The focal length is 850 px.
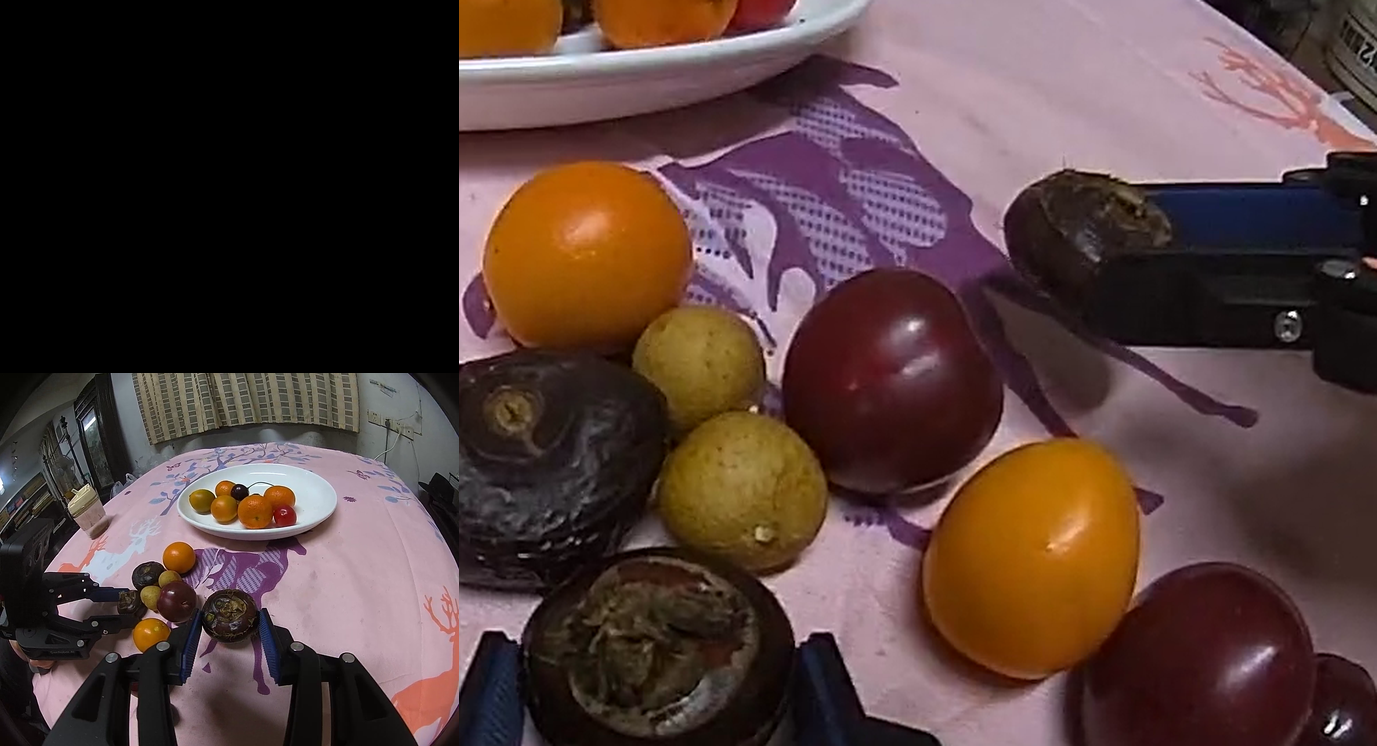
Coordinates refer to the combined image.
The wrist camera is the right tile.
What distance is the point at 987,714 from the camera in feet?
0.437

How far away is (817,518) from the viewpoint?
0.435ft

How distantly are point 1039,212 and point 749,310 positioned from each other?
0.064 meters

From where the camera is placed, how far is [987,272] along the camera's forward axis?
0.698 ft

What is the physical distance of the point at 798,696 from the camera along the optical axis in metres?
0.109

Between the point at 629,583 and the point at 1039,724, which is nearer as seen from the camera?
the point at 629,583

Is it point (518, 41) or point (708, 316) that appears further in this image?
point (518, 41)

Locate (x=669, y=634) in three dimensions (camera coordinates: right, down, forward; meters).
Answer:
(-0.032, 0.034, 0.104)

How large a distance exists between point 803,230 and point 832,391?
6.9 cm

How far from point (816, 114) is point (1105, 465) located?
14.5 cm

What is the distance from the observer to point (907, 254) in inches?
8.16

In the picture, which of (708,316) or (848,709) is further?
(708,316)

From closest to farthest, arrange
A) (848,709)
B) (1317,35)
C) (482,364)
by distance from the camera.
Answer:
(848,709) → (482,364) → (1317,35)

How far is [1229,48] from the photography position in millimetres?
406

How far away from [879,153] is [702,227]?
2.58 inches

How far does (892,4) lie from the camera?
0.310m

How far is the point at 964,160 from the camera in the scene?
0.245 metres

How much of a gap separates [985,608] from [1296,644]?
0.169 feet

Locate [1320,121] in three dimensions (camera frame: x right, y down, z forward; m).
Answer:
(0.213, -0.126, 0.386)

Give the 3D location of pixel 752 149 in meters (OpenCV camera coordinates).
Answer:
(-0.041, -0.059, 0.214)

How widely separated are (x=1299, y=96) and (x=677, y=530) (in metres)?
0.399

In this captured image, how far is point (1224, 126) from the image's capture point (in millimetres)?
336

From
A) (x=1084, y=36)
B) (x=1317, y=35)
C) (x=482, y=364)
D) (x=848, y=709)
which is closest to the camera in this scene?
(x=848, y=709)
